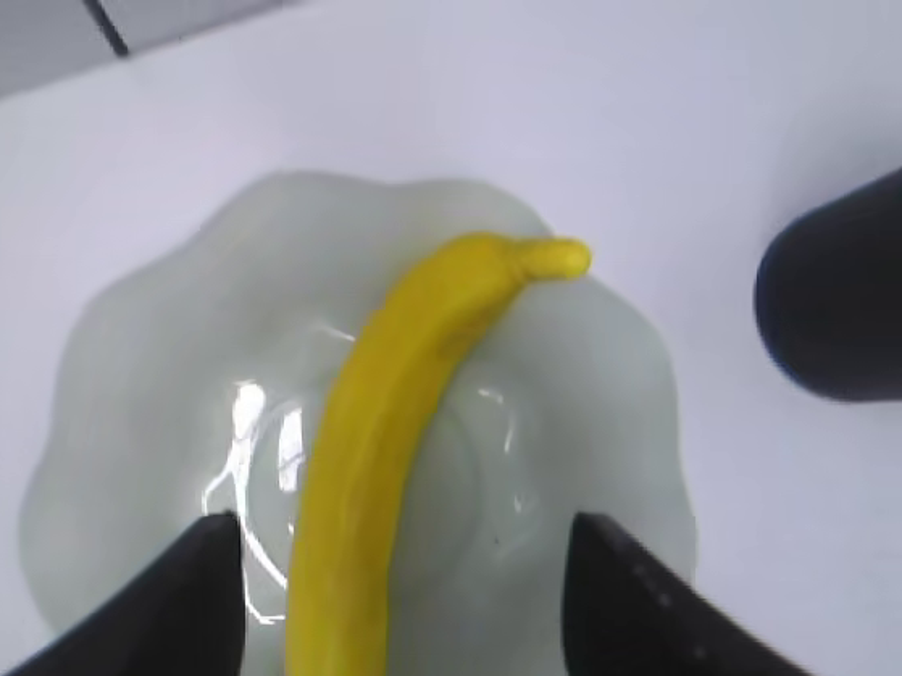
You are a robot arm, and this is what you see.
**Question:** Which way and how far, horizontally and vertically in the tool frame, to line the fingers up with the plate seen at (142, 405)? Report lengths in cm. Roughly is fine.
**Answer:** Left 9 cm, down 4 cm.

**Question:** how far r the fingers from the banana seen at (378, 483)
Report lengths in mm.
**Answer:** 165 mm.

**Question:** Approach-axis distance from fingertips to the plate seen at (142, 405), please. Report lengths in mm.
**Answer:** 155 mm.

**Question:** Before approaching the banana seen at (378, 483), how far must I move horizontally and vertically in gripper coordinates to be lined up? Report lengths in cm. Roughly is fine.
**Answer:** Left 1 cm, down 7 cm.

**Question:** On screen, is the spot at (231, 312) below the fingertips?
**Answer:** No.

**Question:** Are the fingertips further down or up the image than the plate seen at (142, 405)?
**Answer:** Down.

